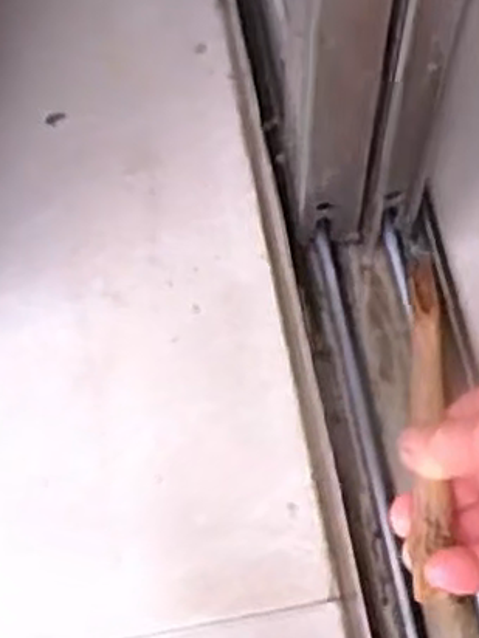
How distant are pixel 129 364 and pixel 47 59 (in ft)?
0.600

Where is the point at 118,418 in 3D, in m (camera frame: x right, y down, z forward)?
(-0.055, 0.046, 0.465)

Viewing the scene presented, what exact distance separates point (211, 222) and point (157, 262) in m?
0.034

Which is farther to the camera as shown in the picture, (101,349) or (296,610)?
(101,349)

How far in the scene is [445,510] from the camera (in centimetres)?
34.7

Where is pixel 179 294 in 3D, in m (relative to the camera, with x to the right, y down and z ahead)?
(-0.029, -0.011, 0.487)

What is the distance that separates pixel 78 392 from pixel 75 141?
5.36 inches

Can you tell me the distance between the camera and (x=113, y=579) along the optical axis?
0.428m

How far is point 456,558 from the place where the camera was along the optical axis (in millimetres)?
327

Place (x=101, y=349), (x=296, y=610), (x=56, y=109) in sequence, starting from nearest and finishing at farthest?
(x=296, y=610)
(x=101, y=349)
(x=56, y=109)

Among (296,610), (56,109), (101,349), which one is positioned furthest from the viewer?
(56,109)

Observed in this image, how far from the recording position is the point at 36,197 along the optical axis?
1.687 ft

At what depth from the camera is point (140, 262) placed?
1.622 ft

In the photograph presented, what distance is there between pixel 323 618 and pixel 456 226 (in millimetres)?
198

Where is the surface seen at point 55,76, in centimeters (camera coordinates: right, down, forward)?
(-9.6, -12.5, 54.7)

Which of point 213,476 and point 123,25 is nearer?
point 213,476

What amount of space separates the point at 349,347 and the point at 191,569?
0.119m

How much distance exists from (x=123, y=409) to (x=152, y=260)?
2.97 inches

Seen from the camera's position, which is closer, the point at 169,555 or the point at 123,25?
the point at 169,555

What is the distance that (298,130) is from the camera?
46.1cm

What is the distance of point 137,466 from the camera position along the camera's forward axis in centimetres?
45.5

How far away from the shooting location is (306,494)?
1.444 ft

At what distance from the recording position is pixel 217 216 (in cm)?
50.3
